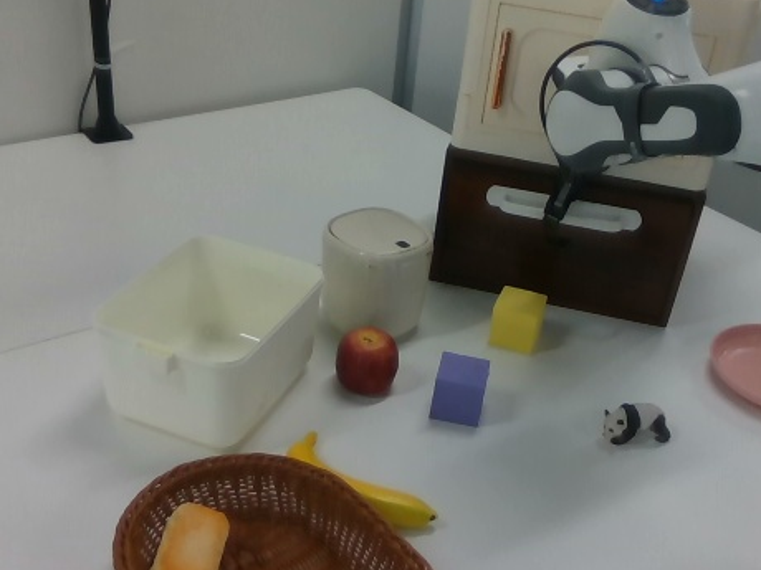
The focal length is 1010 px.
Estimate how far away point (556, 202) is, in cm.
122.7
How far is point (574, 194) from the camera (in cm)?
126.2
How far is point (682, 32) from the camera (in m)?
1.029
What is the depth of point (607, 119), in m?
0.961
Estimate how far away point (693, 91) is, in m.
0.867
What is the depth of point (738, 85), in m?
0.845
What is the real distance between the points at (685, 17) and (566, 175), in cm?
24.7
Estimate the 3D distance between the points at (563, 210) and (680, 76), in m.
0.252
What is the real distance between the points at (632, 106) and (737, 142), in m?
0.114
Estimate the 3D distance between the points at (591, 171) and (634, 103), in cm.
27.9
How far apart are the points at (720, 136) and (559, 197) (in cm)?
38.1
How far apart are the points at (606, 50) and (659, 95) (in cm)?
19.0
